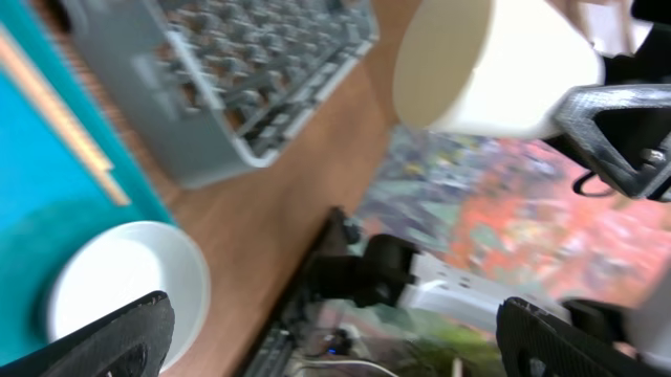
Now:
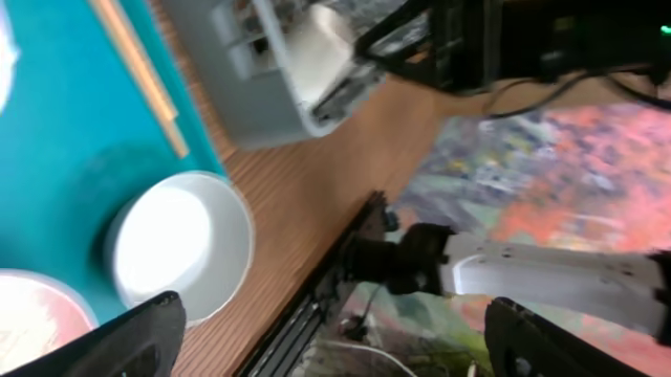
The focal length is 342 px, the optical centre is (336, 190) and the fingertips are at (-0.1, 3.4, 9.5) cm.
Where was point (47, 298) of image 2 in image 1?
out of view
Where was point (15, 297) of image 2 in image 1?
out of view
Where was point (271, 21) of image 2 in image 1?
[194, 64]
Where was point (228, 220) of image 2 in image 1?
[177, 264]
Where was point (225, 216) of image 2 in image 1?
[174, 260]
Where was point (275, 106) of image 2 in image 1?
[211, 144]
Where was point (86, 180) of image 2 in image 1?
[17, 246]
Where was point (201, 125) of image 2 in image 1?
[139, 171]
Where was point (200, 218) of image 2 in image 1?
[148, 266]
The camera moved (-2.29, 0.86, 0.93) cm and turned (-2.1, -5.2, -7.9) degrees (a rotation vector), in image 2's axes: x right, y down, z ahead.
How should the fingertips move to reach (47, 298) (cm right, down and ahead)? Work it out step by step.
In image 1: out of view, so can't triangulate
Depth by eye: about 20.7 cm
Right of the camera: about -17.8 cm
Down from the camera: about 6.7 cm
From the fingertips = (right, down, depth) - fingertips = (-17.8, 6.7, 20.7) - (-0.1, 3.4, 9.5) = (-17.7, 3.3, 11.2) cm
Would closing now pinch that exact spot? no
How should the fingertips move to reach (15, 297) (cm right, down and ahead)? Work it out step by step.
In image 1: out of view, so can't triangulate
Depth by eye: about 20.2 cm
Right of the camera: about -19.2 cm
Down from the camera: about 6.4 cm
From the fingertips = (right, down, depth) - fingertips = (-19.2, 6.4, 20.2) - (-0.1, 3.4, 9.5) = (-19.1, 3.0, 10.7) cm
Would closing now pinch that exact spot? no
